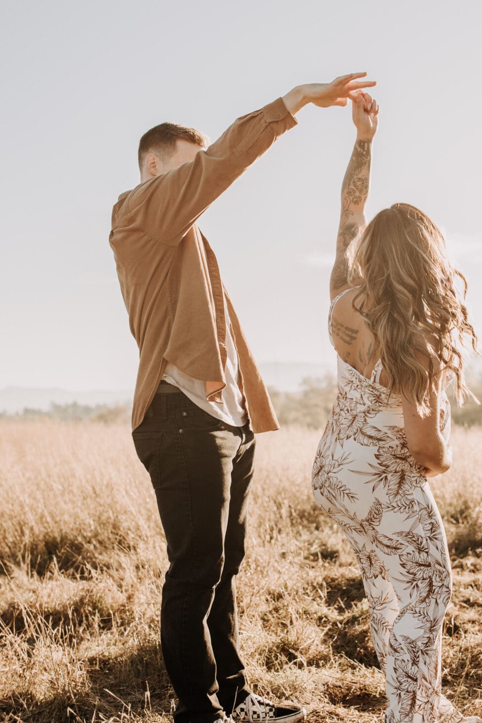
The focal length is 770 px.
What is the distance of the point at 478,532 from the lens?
19.3ft

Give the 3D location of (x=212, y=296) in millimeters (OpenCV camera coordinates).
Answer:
(-117, -271, 3184)

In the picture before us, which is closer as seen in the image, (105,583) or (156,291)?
(156,291)

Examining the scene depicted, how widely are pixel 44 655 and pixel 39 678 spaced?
6.5 inches

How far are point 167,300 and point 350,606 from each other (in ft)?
8.44

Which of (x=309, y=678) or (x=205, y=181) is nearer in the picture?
(x=205, y=181)

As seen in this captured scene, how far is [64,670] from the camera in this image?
3.77 m

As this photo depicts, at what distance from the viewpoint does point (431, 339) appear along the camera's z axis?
2686 mm

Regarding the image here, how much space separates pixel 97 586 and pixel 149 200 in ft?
9.03

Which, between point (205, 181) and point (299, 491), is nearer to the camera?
point (205, 181)

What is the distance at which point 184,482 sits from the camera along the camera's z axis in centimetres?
297

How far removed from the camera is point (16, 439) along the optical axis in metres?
12.7

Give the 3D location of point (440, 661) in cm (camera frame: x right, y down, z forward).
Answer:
(79, 119, 310)

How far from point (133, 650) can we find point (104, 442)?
23.8 feet

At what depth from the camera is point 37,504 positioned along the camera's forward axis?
246 inches

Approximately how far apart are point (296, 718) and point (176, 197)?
7.16ft

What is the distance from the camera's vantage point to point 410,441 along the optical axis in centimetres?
275

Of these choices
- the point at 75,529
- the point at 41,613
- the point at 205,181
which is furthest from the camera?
the point at 75,529

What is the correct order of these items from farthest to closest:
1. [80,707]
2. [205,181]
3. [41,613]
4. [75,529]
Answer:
[75,529], [41,613], [80,707], [205,181]

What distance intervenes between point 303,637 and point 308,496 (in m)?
2.71

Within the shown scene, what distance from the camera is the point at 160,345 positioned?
3074 millimetres

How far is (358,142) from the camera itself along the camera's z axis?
3186 millimetres

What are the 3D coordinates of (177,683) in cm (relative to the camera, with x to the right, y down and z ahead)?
(-24, 124, 306)
